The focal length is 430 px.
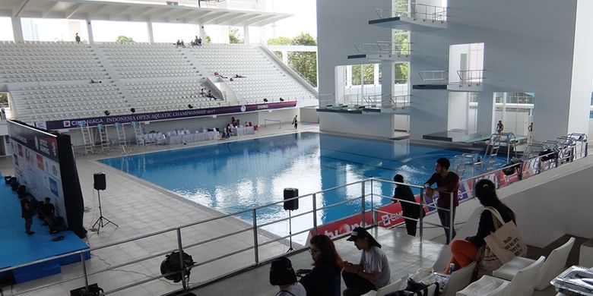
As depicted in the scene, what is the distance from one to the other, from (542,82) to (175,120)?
61.3ft

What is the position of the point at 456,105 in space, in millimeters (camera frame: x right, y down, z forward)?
(7448, -1964, 19984)

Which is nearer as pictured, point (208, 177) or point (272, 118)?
point (208, 177)

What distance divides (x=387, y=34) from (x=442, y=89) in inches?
177

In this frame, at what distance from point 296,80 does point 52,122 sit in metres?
18.0

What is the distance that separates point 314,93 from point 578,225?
89.5 feet

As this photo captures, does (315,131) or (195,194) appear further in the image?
(315,131)

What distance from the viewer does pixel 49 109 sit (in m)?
21.8

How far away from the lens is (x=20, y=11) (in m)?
26.1

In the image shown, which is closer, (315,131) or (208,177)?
(208,177)

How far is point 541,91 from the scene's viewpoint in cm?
1638

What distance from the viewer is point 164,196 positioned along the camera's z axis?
42.1 ft

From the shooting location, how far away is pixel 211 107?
83.2ft

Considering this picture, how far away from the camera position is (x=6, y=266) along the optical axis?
285 inches

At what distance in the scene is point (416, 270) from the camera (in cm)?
502

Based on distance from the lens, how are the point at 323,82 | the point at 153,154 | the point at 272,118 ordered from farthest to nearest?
1. the point at 272,118
2. the point at 323,82
3. the point at 153,154

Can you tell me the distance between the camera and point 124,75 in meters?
26.9

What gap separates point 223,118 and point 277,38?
1432 inches

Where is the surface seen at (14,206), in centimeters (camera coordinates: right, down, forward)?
(-712, 149, 1083)

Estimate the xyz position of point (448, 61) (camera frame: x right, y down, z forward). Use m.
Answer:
(6.79, -3.88, 19.12)

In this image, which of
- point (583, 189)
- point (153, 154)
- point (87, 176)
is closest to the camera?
point (583, 189)

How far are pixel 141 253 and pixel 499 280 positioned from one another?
22.1 feet

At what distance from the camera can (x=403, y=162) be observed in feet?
54.5
